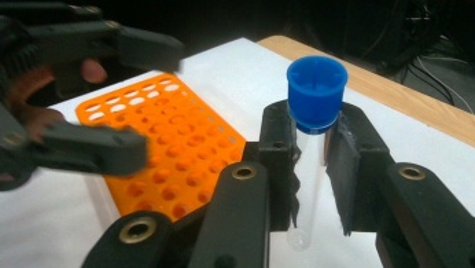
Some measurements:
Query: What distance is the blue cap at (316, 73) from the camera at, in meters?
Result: 0.078 m from the camera.
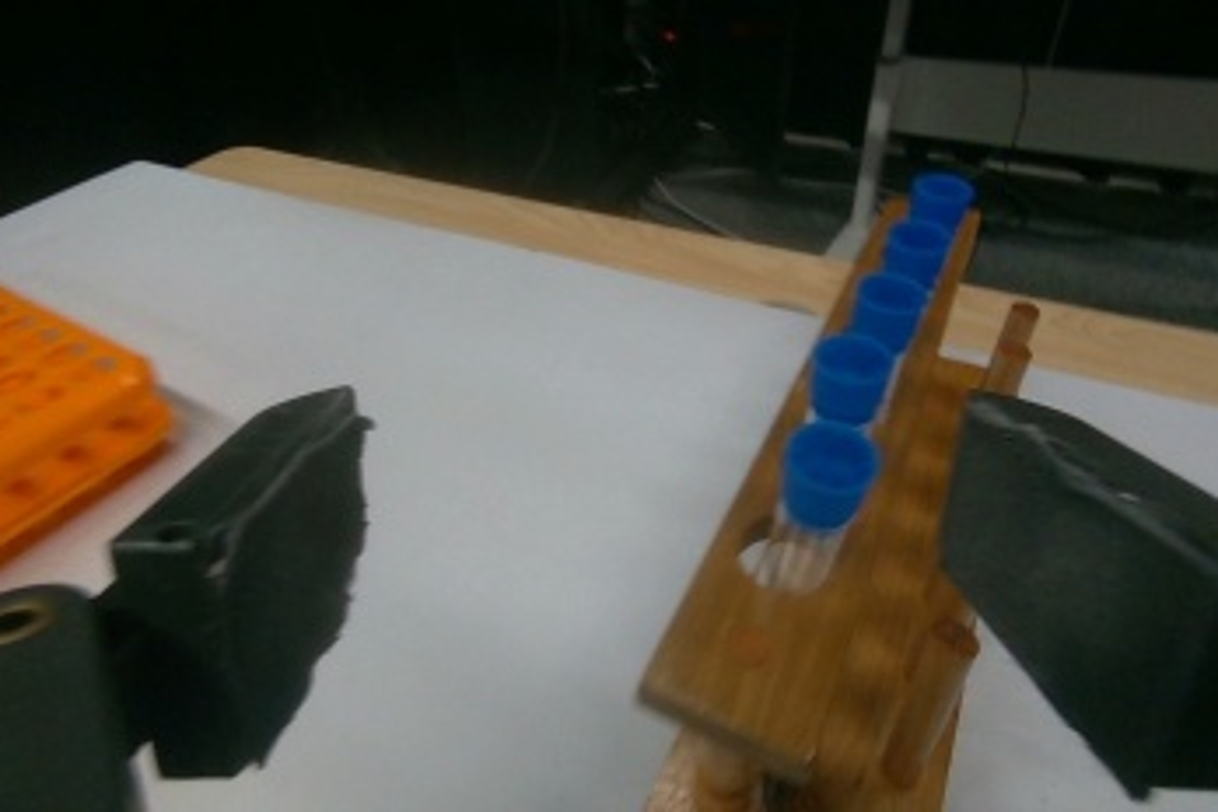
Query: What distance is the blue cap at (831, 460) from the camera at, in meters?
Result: 0.141 m from the camera.
